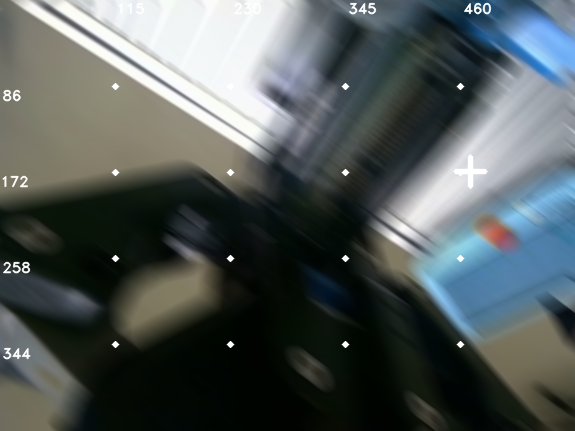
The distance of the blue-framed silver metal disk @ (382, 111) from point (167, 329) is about 3.2 inches.
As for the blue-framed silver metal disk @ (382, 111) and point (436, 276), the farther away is point (436, 276).
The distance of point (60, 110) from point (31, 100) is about 3.8 inches.
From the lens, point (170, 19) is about 15.7 inches away.
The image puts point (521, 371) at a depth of 79.6 inches.
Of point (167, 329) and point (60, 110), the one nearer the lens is point (167, 329).
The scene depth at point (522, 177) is 19.6 inches.
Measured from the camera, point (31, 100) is 48.8 inches away.
